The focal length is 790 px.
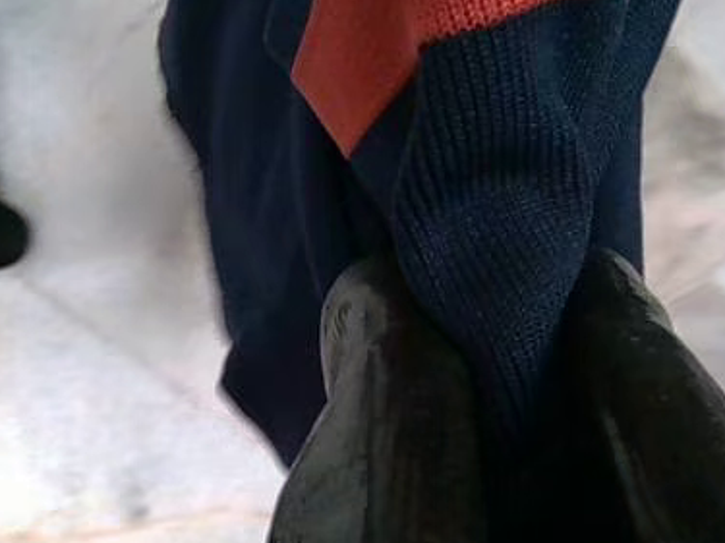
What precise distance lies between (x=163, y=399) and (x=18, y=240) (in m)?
0.205

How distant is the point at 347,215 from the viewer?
93mm

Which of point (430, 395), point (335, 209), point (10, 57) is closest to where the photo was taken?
point (430, 395)

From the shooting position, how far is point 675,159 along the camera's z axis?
914 mm

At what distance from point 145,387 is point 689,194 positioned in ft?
2.154

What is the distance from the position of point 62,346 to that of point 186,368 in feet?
0.385

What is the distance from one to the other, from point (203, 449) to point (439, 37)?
0.768m

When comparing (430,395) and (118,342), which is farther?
(118,342)

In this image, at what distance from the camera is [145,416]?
30.33 inches

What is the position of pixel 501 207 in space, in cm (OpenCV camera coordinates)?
(1.2, -0.6, 6.8)

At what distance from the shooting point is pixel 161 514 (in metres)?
0.789

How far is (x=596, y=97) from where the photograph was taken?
0.076 meters

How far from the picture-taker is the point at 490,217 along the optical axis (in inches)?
2.66

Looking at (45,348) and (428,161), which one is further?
(45,348)

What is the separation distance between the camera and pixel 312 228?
3.98 inches

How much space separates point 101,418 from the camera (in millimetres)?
755

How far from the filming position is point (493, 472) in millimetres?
67

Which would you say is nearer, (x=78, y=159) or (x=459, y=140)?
(x=459, y=140)

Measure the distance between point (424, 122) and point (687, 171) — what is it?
0.938m

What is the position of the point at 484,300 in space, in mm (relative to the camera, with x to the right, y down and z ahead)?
(11, 2, 68)

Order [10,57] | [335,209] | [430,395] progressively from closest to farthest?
1. [430,395]
2. [335,209]
3. [10,57]

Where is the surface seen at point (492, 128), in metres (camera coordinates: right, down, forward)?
(0.011, -0.012, 0.067)
